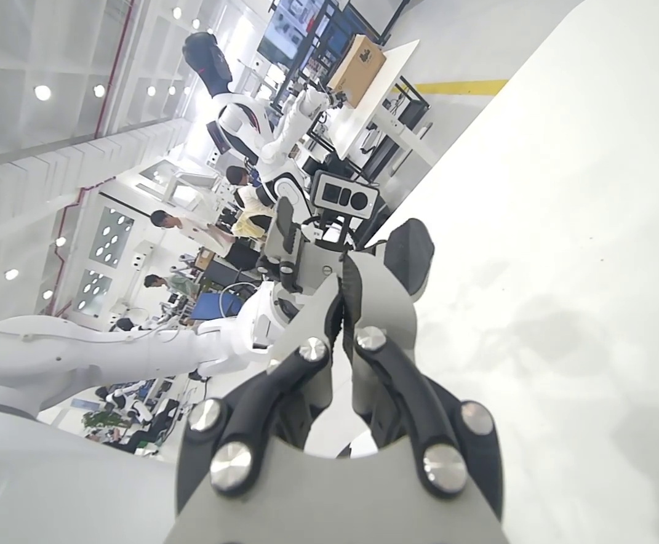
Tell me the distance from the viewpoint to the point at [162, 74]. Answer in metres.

5.14 meters

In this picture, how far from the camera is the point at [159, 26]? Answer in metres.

4.81 meters

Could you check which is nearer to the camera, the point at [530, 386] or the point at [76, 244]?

the point at [530, 386]

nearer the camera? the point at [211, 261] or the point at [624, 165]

the point at [624, 165]

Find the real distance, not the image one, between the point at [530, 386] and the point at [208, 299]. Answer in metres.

2.71 meters

